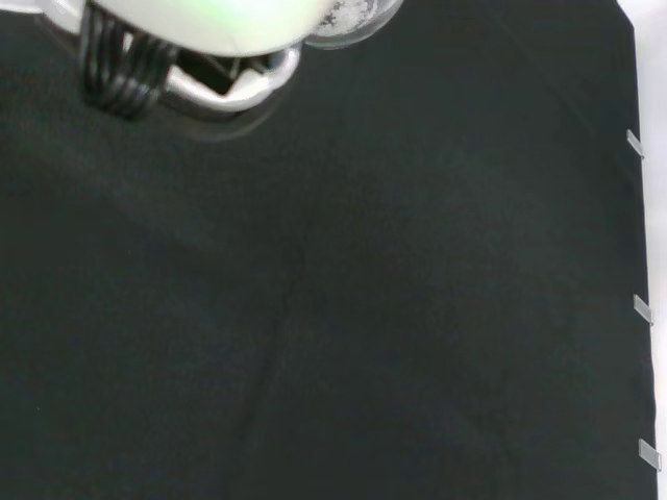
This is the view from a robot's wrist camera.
[request] The spot at pixel (x=371, y=289) or the spot at pixel (x=489, y=269): which one is nearer the camera?
[reply] The spot at pixel (x=371, y=289)
[request] Tell me the distance from the viewpoint to the spot at pixel (x=557, y=38).
[reply] Around 78.3 centimeters
[request] In terms of depth, which comes first from the camera: the spot at pixel (x=503, y=352) or the spot at pixel (x=571, y=269)?
[reply] The spot at pixel (x=503, y=352)
[request] Report the depth value at the spot at pixel (x=630, y=80).
[reply] Around 93.2 centimeters
[request] camera to the spot at pixel (x=546, y=231) distance pls
[reply] Around 64.2 centimeters
